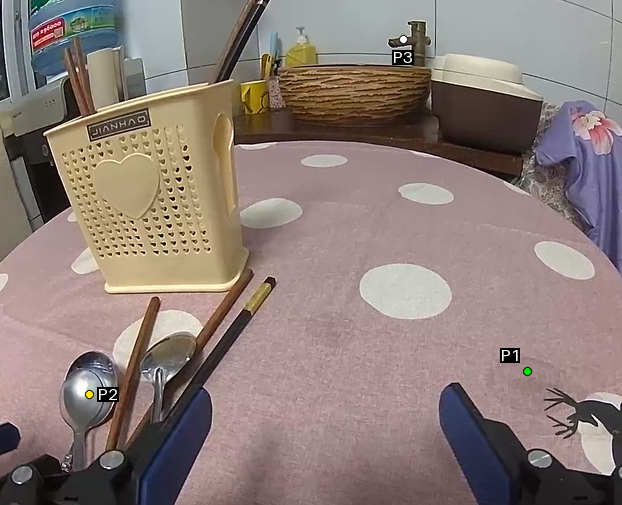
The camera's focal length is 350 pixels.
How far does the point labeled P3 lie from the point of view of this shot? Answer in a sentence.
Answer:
Looking through the camera, the point labeled P3 is about 82.4 cm away.
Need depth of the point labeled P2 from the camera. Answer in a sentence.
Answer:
The estimated depth of the point labeled P2 from the camera is 16.7 cm.
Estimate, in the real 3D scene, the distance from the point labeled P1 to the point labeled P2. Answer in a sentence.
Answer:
Taking depth into account, the point labeled P1 and the point labeled P2 are 27.3 cm apart.
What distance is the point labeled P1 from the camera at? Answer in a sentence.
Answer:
The depth of the point labeled P1 is 18.0 cm.
